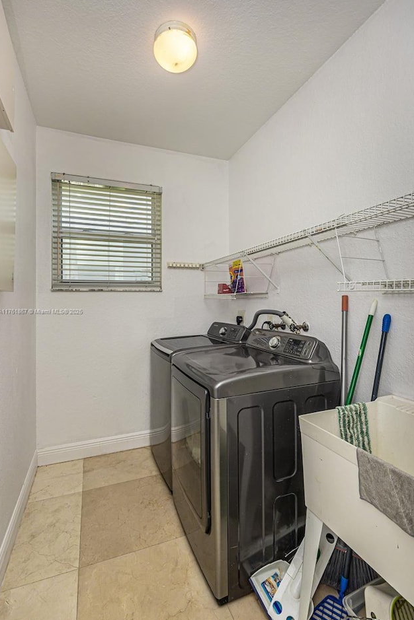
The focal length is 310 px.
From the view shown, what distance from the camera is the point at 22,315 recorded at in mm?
1952

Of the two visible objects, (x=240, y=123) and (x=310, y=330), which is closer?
(x=310, y=330)

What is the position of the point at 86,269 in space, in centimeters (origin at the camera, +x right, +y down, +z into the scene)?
(-97, -33, 254)

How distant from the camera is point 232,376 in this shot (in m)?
1.36

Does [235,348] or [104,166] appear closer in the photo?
[235,348]

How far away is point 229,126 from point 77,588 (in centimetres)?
292

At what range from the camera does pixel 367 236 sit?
1.51 m

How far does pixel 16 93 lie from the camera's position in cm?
174

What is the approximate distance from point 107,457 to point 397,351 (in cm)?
226

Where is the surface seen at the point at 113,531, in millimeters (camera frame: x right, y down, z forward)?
(-522, 1238, 1742)

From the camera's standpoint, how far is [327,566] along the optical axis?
1.39 m

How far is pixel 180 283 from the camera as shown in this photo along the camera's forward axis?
2.83 meters

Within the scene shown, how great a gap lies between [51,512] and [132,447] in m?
0.86

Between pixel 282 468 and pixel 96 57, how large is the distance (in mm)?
2327

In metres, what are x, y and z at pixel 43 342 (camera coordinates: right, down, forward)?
(-1.26, 0.25, 2.42)

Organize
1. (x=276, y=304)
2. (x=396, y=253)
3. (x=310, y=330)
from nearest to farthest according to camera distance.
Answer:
1. (x=396, y=253)
2. (x=310, y=330)
3. (x=276, y=304)

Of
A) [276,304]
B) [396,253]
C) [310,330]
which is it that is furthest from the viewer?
[276,304]

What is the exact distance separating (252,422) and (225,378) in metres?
0.23

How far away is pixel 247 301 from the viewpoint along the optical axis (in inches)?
104

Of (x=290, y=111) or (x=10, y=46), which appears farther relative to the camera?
(x=290, y=111)

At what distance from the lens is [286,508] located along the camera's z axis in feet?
4.76

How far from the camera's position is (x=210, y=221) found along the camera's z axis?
2.93m

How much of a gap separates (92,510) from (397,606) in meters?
1.60
